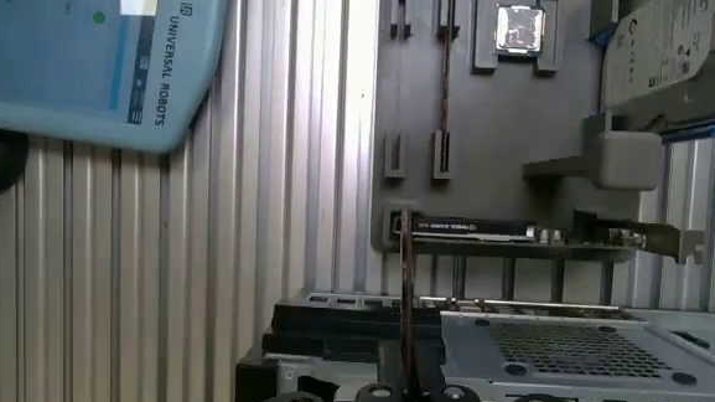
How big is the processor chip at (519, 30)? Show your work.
Actual size ≈ 3.7 cm
Opposite edges: (517, 55), (522, 5)
Size in pixels = √((522 - 517)² + (55 - 5)²) = 50 px
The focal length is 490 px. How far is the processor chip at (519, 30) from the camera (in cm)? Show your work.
Depth = focal length · actual size / size in pixels = 490 · 3.7 / 50 = 36.3 cm
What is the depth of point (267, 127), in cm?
38.9
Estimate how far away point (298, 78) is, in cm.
38.5
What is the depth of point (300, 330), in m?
0.247
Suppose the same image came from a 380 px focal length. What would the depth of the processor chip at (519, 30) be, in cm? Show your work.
Depth = focal length · actual size / size in pixels = 380 · 3.7 / 50 = 28.1 cm
